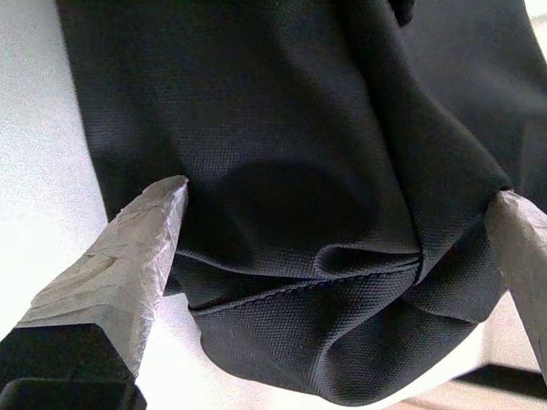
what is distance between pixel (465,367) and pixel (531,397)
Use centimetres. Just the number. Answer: 7.5
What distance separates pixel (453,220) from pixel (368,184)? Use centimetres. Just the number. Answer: 2.8
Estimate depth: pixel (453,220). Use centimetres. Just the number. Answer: 11.8
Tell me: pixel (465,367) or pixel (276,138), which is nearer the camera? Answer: pixel (276,138)
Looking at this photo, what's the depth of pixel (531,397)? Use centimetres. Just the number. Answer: 44.0
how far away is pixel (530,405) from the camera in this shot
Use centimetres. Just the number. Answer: 43.4
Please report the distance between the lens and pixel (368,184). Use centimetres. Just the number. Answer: 11.8
